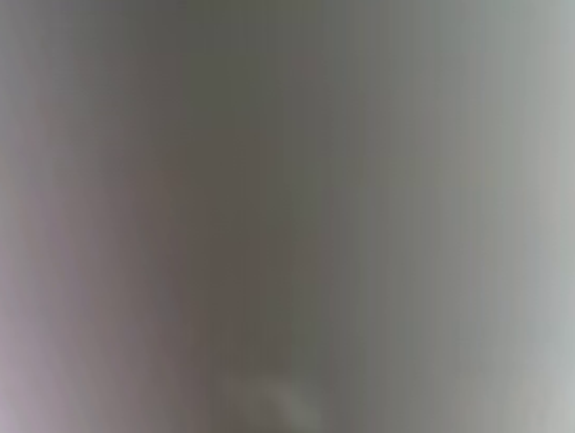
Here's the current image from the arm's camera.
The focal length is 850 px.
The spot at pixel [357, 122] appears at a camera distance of 8.8cm.
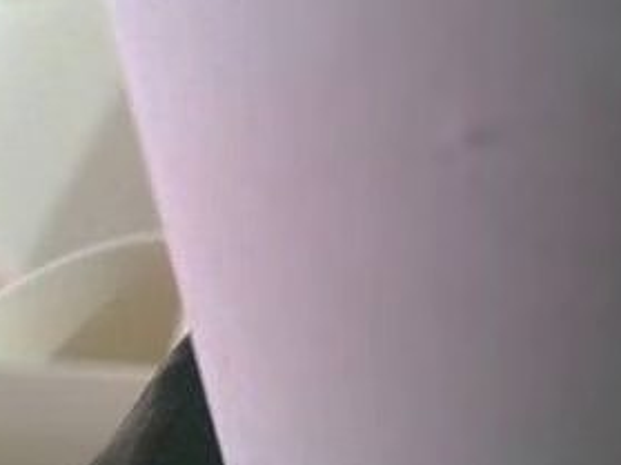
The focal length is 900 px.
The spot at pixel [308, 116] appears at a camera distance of 4.9cm.
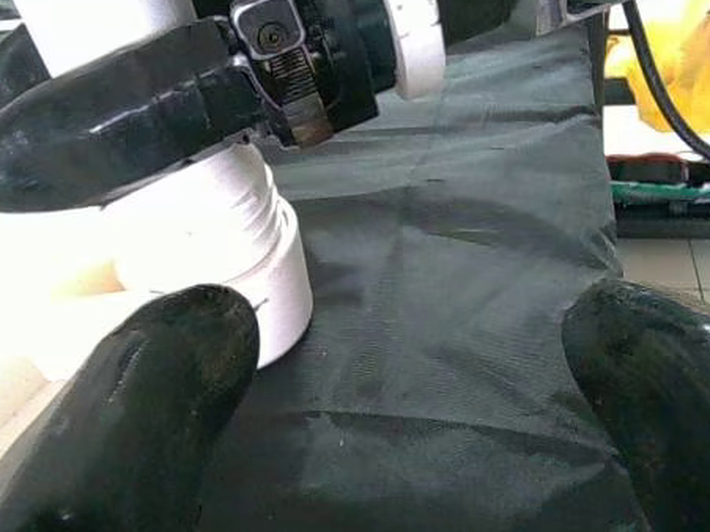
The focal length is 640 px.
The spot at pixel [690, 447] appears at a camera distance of 6.8cm.
